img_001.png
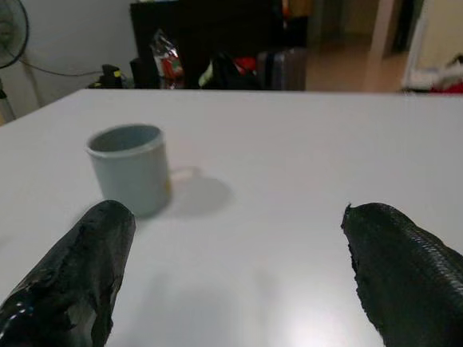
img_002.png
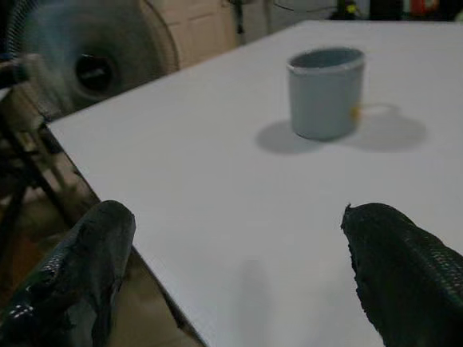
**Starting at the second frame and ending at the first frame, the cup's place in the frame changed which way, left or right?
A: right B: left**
B: left

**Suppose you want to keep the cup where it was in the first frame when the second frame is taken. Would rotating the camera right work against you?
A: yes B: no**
B: no

